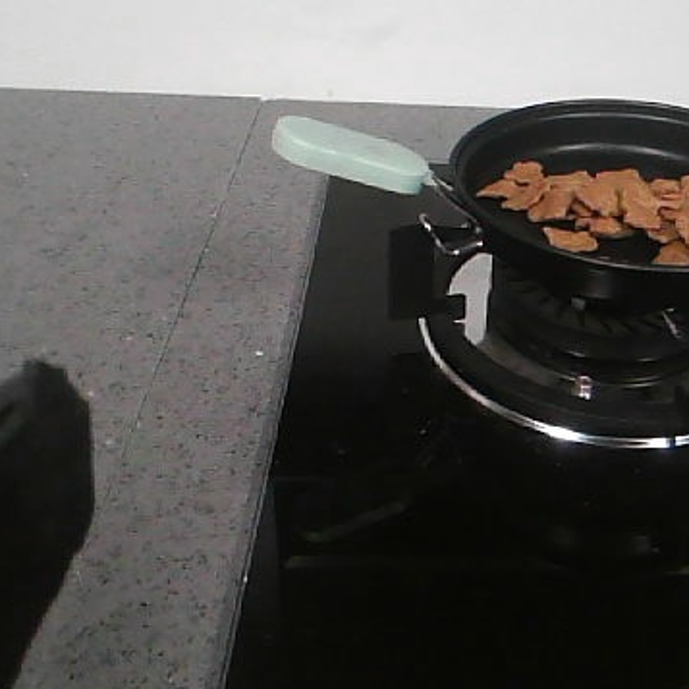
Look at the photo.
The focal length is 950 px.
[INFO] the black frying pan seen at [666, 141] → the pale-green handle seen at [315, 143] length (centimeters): 20.3
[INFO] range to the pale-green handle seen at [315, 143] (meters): 0.368
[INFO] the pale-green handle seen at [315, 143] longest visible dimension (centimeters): 6.5
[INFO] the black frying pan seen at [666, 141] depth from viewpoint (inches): 19.2
